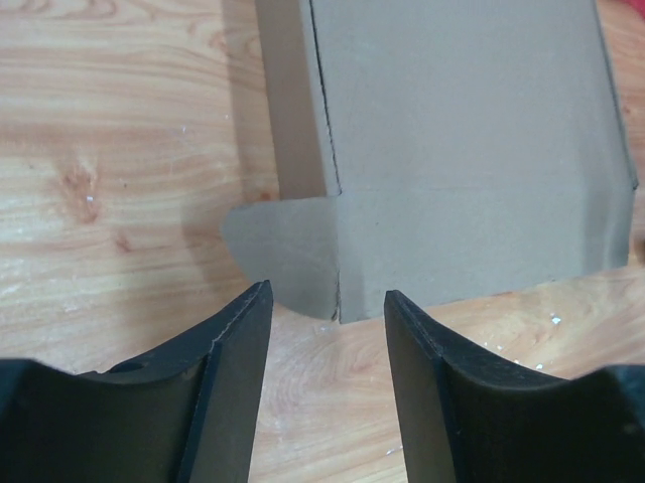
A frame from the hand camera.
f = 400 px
[request] How far from the point at x=227, y=425 is the point at x=556, y=430?
Options: 16.8 centimetres | 7.1 centimetres | 25.8 centimetres | 10.9 centimetres
[reply] 7.1 centimetres
[request] If you measured from the camera, would the point at x=84, y=346 or the point at x=227, y=425 be closer?
Options: the point at x=84, y=346 | the point at x=227, y=425
[reply] the point at x=227, y=425
[request] Compared with the point at x=557, y=216, is the point at x=454, y=133 closer to the camera?
Options: No | Yes
[reply] Yes
[request] Is the point at x=472, y=247 nearer to the point the photo was taken from than the point at x=556, y=430?
Options: No | Yes
[reply] No
